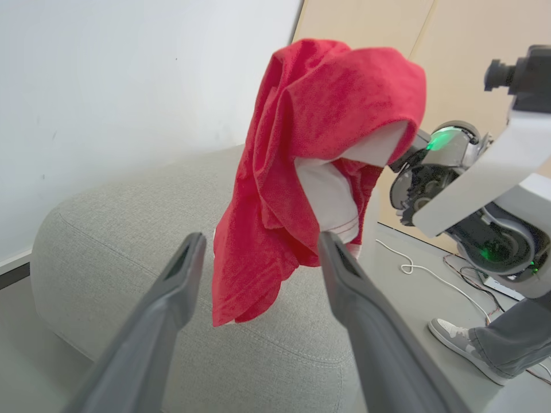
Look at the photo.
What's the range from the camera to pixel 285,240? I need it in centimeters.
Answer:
Around 20.7 centimeters.
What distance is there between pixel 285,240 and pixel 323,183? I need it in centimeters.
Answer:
Approximately 5.2 centimeters.
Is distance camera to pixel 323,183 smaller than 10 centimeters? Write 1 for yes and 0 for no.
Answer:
0
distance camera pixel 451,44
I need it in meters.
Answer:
Somewhere near 1.140 meters.
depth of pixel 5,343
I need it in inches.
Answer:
That's 19.4 inches.
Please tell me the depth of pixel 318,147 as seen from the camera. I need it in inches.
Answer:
About 6.2 inches from the camera.
